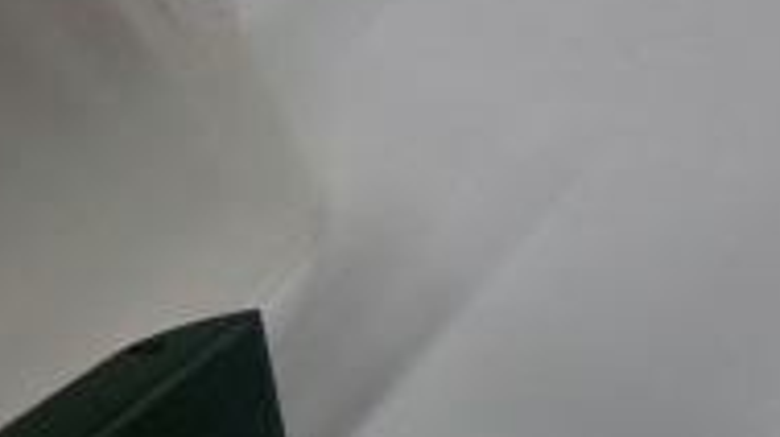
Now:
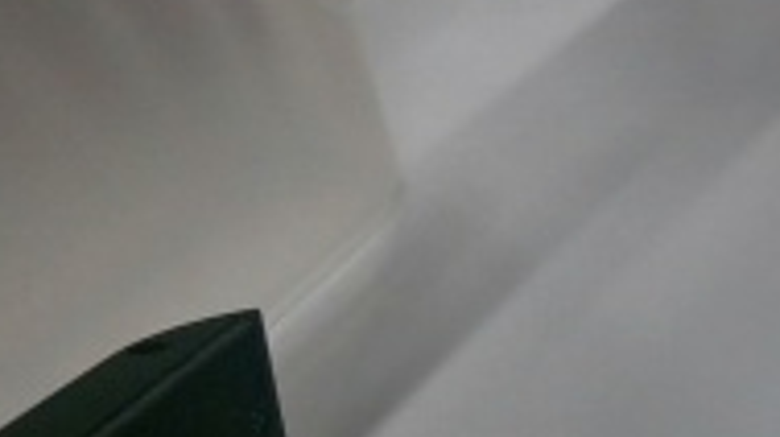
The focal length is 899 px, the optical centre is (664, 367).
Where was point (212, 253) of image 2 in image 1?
[107, 304]
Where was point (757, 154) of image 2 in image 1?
[709, 145]
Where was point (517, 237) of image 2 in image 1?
[453, 255]
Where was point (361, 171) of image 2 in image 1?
[274, 196]
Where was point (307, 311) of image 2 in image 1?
hidden
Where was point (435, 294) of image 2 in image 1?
[366, 326]
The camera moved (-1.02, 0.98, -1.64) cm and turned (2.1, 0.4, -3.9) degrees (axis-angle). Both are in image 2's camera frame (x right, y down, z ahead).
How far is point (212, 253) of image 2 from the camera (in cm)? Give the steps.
Same point in image 1: (107, 304)
Lens distortion: small
Corrected for the turn = (107, 304) rotated by (-2.1, -0.4, 3.9) degrees = (104, 299)
Parallax in x = 104 - 212 = -108 px
Pixels from centre = 104 - 664 = -560 px
Depth = (focal length * move right - pixels from centre * move ahead) / parallax = (899 * (-1.02) - (-560) * (-1.64)) / (-108) = (-916.98 - 918.4) / (-108) = -1835.38 / (-108) = 17.0 cm
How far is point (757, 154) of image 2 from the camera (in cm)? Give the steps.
Same point in image 1: (709, 145)
Lens distortion: small
Corrected for the turn = (709, 145) rotated by (-2.1, -0.4, 3.9) degrees = (716, 183)
Parallax in x = 716 - 757 = -41 px
Pixels from centre = 716 - 664 = 52 px
Depth = (focal length * move right - pixels from centre * move ahead) / parallax = (899 * (-1.02) - 52 * (-1.64)) / (-41) = (-916.98 - (-85.28)) / (-41) = -831.7 / (-41) = 20.3 cm
